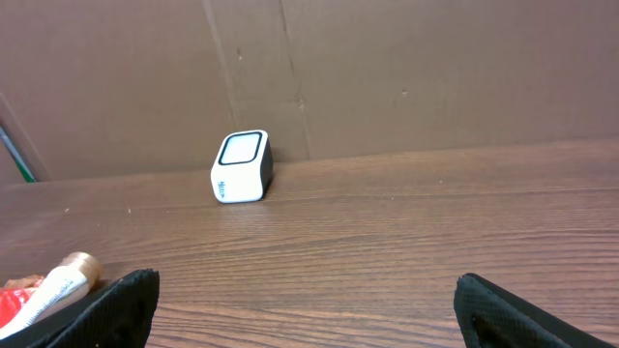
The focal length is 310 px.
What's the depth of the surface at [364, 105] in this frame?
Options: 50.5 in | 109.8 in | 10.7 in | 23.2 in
23.2 in
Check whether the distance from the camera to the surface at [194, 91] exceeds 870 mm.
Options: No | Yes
No
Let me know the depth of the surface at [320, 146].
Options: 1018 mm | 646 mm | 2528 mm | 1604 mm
646 mm
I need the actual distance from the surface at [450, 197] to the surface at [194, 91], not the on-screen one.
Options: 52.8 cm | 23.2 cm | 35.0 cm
52.8 cm
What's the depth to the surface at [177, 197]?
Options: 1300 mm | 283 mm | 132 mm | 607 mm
607 mm
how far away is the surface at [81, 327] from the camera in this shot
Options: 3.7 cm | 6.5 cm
6.5 cm
